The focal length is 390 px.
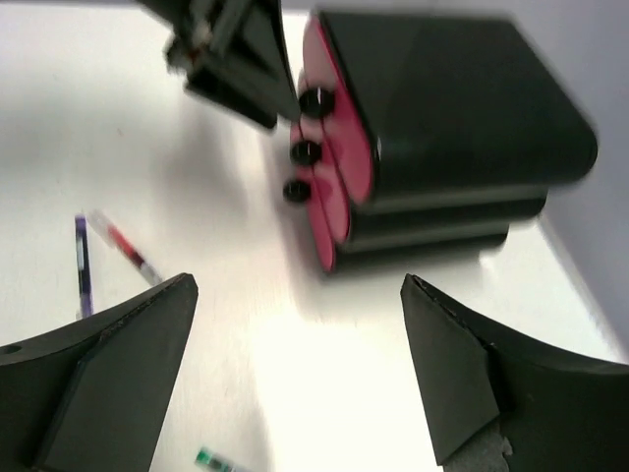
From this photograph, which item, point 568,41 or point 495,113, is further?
point 568,41

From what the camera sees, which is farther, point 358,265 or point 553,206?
point 553,206

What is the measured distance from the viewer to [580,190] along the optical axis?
0.47 m

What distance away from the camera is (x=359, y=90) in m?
0.27

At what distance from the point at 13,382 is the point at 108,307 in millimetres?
322

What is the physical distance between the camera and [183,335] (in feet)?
0.45

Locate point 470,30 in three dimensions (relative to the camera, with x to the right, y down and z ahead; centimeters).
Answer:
(13.8, -18.8, 33.9)

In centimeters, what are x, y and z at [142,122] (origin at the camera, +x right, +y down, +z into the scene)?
(-20.8, -14.4, 46.0)

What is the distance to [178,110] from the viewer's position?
0.48m

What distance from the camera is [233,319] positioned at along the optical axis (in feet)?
1.19

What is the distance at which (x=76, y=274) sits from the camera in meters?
0.36

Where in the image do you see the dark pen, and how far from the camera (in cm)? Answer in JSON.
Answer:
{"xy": [83, 265], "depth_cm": 35.9}

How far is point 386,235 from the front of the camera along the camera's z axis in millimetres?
319

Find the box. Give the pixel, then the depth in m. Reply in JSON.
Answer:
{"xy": [442, 119], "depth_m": 0.271}

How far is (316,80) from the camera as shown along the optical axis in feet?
1.08

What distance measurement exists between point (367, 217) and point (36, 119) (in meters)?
0.40

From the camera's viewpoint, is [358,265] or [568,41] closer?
[358,265]

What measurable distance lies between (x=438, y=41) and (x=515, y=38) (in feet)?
0.27

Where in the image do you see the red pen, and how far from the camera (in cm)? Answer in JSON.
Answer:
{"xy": [128, 251], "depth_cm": 37.4}

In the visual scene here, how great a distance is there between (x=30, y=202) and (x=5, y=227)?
34mm
